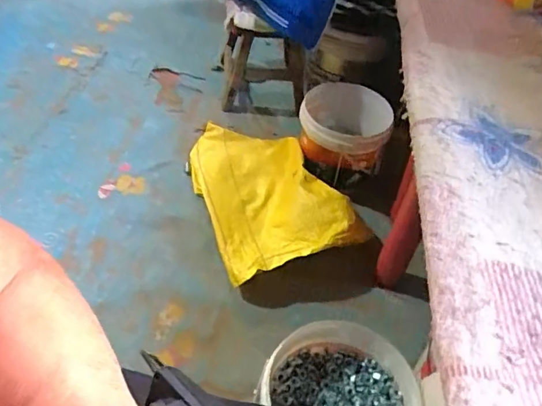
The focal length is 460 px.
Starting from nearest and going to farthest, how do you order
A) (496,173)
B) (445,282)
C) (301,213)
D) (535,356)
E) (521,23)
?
(535,356)
(445,282)
(496,173)
(521,23)
(301,213)

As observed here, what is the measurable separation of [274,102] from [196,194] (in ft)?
1.290

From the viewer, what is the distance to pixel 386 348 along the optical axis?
2.229ft

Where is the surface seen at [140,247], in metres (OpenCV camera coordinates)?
(-0.263, 0.091, 0.937)

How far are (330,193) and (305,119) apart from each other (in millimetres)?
177

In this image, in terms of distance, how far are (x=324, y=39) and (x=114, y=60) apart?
62.6cm

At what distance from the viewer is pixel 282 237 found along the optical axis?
0.925 metres

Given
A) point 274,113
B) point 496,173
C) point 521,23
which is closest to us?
point 496,173

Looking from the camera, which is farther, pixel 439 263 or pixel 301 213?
pixel 301 213

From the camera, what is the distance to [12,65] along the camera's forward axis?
50.57 inches

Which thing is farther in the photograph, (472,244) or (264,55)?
(264,55)

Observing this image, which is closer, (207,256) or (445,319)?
(445,319)

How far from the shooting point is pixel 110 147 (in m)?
1.153

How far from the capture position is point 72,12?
143.2cm

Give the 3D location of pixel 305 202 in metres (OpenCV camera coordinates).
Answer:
(0.070, -0.001, 0.930)

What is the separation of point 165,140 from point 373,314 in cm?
67.1

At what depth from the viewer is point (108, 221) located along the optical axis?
3.279ft

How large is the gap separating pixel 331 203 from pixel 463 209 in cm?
50.3

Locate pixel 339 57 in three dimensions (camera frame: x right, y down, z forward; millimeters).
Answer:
(179, -381, 1214)

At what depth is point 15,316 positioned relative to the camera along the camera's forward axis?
262mm

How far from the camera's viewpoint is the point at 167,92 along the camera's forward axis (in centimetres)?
131.9

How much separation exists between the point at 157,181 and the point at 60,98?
387 millimetres

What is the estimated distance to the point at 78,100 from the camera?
124.2 centimetres
